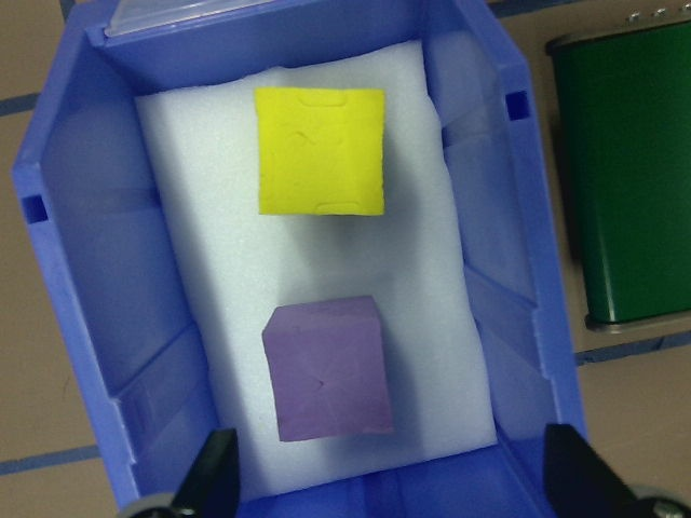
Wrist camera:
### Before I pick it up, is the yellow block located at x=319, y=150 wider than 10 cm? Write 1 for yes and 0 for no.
0

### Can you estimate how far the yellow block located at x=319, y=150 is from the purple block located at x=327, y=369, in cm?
10.9 cm

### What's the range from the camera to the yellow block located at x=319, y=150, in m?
0.239 m

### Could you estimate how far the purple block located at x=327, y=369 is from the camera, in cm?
25.3 cm

